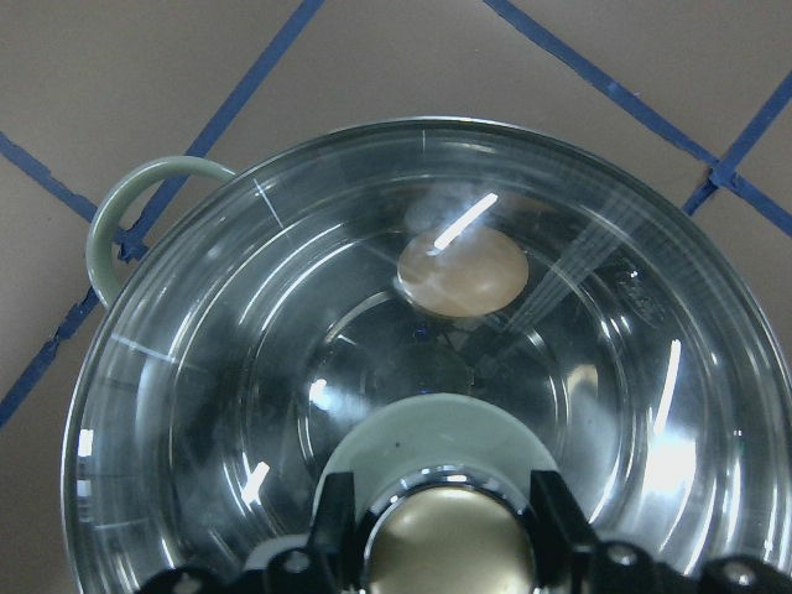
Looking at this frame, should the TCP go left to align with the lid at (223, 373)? Yep.
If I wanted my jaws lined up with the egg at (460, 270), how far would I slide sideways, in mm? Right: 16 mm.
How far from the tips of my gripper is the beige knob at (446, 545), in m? 0.027 m.
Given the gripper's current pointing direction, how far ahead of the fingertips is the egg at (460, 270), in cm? 11.0 cm.
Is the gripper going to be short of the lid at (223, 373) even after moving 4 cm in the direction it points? Yep.
